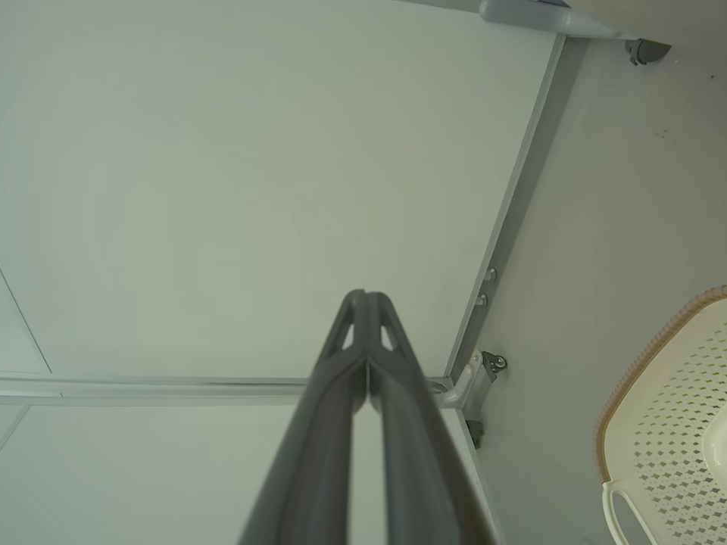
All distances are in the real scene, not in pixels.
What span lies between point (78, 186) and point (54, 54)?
0.808 feet

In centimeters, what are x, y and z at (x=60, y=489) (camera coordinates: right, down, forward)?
(-64.4, 46.3, 74.6)

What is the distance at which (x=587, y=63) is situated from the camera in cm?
70.4

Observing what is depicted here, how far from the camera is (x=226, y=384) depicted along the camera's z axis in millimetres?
1070

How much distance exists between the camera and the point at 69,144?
69.4 centimetres

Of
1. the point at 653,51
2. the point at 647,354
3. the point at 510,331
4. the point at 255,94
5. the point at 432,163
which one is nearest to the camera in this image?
the point at 647,354

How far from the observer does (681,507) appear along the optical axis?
41.3 cm

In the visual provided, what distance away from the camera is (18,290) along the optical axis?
0.846 meters

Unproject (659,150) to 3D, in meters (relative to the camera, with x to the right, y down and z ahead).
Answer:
(0.446, -0.184, 0.553)

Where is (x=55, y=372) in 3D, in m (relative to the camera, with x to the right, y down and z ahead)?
(-0.862, 0.280, 0.992)

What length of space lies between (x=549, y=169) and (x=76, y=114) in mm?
960

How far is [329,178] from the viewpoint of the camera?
2.595 feet

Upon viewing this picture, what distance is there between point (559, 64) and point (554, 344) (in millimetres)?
561

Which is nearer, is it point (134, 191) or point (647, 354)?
point (647, 354)

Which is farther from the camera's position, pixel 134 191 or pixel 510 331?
pixel 510 331

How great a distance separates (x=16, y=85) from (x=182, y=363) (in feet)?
2.407

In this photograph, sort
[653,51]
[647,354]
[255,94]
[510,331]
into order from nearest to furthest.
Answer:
1. [647,354]
2. [653,51]
3. [255,94]
4. [510,331]

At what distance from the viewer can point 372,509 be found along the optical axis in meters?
0.796

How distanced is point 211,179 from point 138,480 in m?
0.676

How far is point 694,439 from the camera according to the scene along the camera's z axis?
45.1cm

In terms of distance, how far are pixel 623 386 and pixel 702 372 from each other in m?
0.080

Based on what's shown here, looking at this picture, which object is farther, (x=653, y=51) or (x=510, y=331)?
(x=510, y=331)

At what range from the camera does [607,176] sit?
652 millimetres
